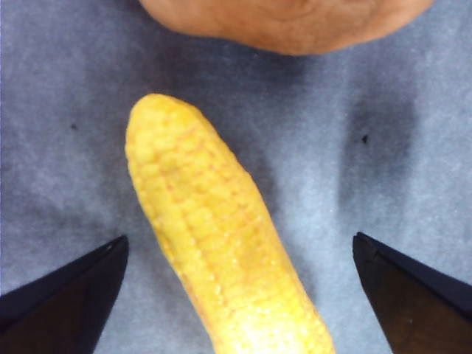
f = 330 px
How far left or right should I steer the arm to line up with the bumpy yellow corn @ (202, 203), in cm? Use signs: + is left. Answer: +1.2
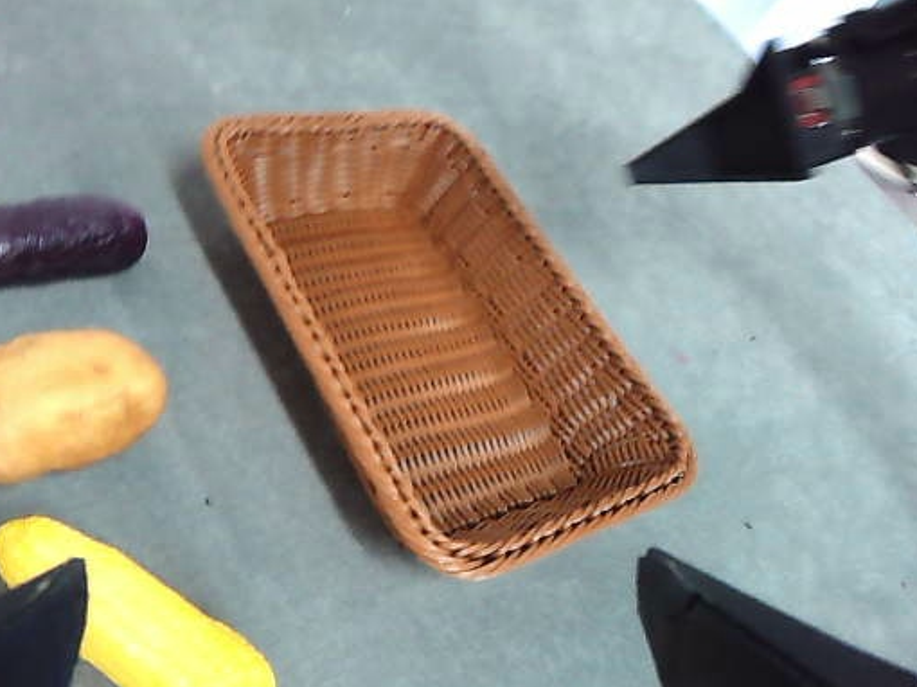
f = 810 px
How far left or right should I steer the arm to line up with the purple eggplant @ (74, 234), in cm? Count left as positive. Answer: +14.8
